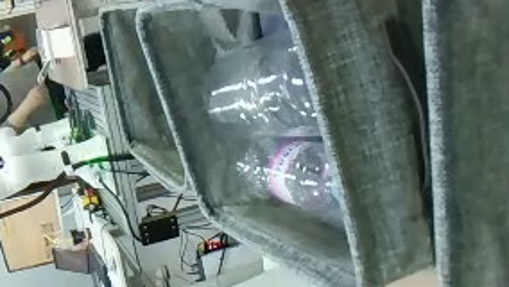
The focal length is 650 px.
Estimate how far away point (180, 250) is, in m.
2.443
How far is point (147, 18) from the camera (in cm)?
58.3
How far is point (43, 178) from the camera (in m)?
2.345
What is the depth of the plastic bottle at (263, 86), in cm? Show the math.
True size ≈ 8.3 cm
Opposite edges: (263, 38), (263, 133)
Size in the image = 133 − 38 = 95 px
Depth = focal length × true size / size in the image = 650 × 8.3 / 95 = 56.8 cm
